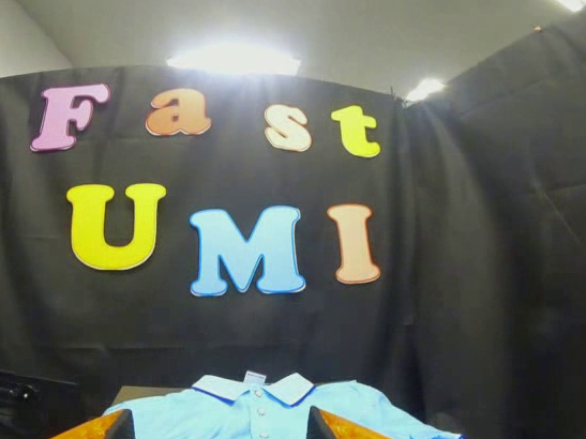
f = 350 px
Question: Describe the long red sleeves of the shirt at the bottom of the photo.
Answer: The shirt is light blue, not red.

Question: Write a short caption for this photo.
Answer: Colourful lettering above a collared shirt

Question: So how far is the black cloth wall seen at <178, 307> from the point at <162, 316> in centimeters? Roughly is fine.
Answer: approx 6 centimetres

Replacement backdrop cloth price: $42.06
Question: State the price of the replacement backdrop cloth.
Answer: The replacement backdrop cloth costs $42.06.

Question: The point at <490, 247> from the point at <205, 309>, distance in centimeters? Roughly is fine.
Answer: I get 88 centimetres.

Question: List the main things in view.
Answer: Colourful letters, black cloth backdrop, collared shirt, ceiling lights, gripper fingers

